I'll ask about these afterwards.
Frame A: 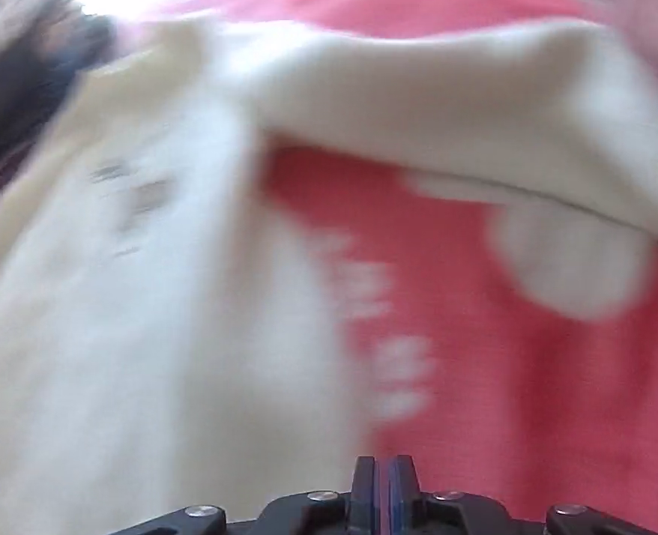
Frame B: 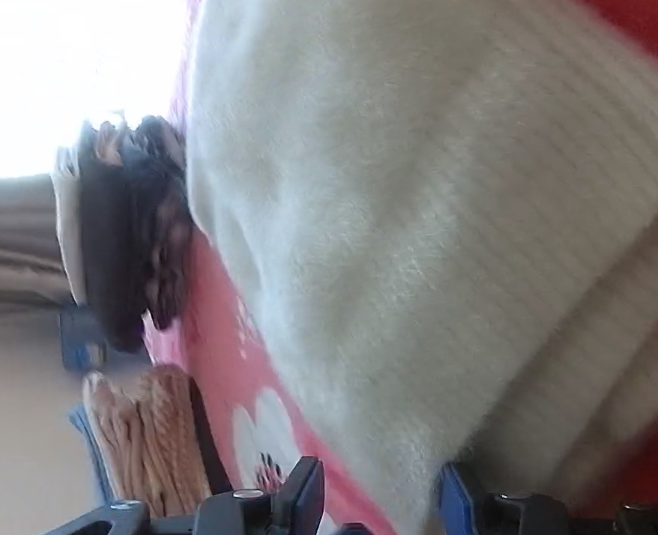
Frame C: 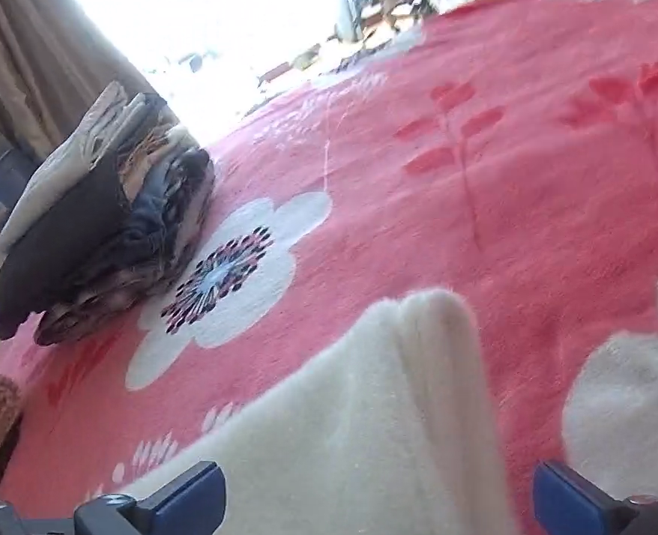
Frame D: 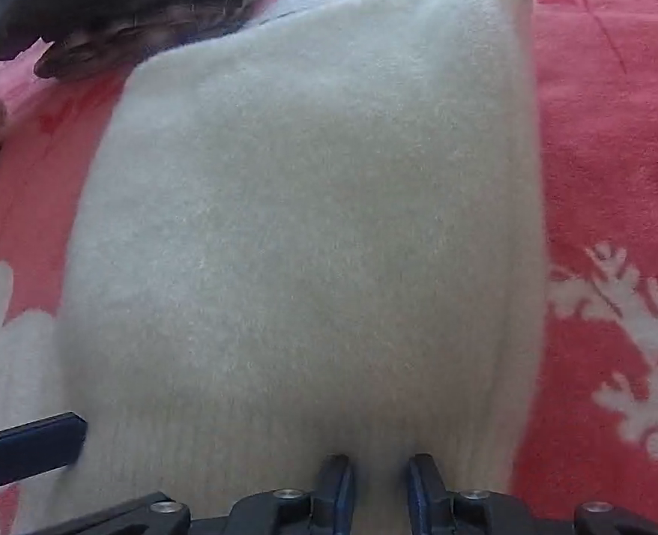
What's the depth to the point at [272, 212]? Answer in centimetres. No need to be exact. roughly 19 cm
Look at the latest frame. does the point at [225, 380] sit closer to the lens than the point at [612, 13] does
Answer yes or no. yes
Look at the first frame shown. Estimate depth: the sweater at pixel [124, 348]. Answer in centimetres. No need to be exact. roughly 33 cm
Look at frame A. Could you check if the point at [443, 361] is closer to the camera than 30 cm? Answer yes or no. yes
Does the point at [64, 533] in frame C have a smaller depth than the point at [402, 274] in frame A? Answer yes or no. yes
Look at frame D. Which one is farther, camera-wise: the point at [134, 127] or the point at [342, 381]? the point at [134, 127]
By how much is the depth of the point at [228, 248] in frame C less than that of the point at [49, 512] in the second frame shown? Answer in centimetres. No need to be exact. 86 cm
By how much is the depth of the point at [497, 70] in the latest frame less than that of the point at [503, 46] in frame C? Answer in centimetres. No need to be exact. 43 cm
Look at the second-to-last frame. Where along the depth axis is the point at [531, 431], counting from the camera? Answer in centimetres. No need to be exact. roughly 24 cm
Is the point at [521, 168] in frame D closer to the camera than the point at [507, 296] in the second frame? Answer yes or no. no
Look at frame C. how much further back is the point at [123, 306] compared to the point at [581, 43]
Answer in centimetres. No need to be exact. roughly 10 cm
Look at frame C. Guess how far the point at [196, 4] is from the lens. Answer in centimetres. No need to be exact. roughly 309 cm
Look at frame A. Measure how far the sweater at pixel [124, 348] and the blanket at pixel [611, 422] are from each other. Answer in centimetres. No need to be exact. roughly 27 cm
